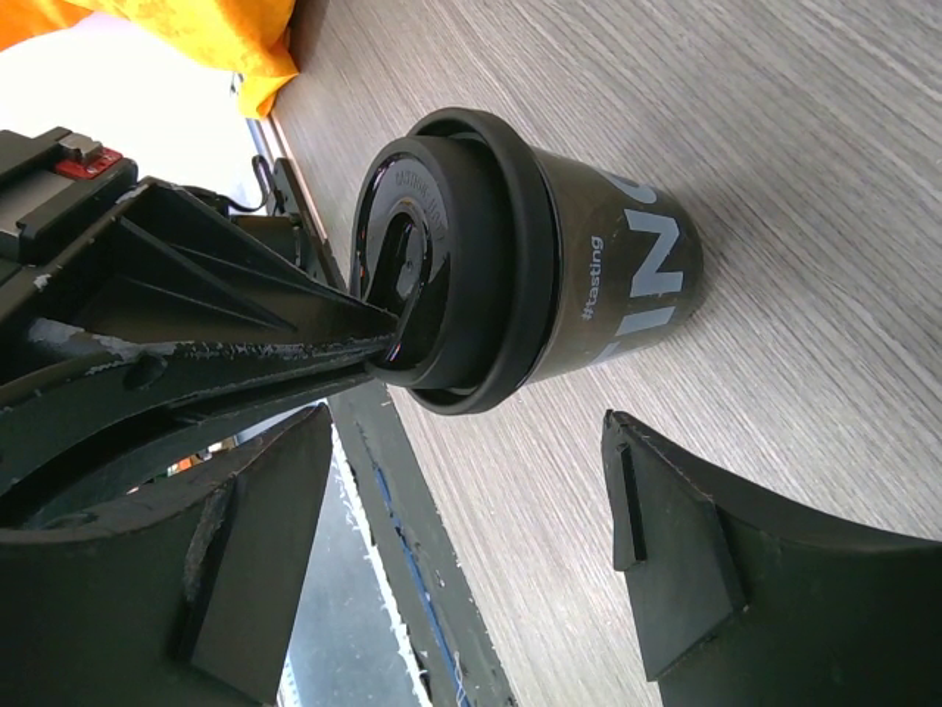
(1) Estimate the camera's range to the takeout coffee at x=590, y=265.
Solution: About 6.3 inches
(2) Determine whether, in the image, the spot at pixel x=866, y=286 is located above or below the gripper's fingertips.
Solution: Above
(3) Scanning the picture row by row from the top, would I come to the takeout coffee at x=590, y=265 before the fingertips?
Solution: Yep
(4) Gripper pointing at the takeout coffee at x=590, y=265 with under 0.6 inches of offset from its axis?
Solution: Nope
